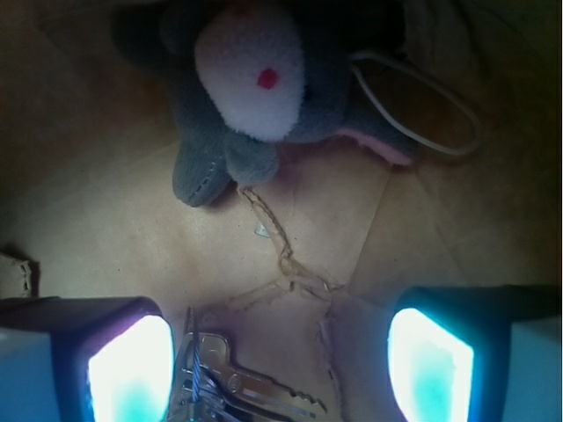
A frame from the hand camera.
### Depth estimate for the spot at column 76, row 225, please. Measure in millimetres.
110 mm

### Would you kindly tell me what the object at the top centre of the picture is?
It is a grey plush toy animal with a pale face or belly patch.

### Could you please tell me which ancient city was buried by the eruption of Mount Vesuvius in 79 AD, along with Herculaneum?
The city of Pompeii was buried by that eruption.

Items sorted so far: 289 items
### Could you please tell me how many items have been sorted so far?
So far, 289 items have been sorted.

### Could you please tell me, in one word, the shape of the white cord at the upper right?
Loop

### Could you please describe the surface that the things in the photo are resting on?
They are resting on a tan, creased surface that looks like brown paper or cardboard.

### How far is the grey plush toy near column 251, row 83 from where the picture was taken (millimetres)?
67 mm

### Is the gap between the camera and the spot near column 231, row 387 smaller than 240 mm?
yes

